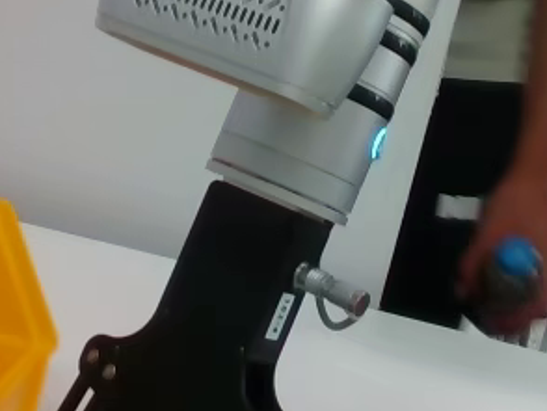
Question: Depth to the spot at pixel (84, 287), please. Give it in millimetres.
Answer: About 768 millimetres.

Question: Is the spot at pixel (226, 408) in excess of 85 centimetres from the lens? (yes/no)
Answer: no

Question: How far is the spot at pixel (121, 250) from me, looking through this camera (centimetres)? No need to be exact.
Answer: I'd say 85 centimetres.

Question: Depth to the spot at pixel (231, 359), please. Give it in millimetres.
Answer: About 405 millimetres.

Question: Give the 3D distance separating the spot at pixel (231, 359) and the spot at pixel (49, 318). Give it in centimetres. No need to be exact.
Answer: I'd say 16 centimetres.

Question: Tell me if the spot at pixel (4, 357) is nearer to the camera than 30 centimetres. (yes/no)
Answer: no

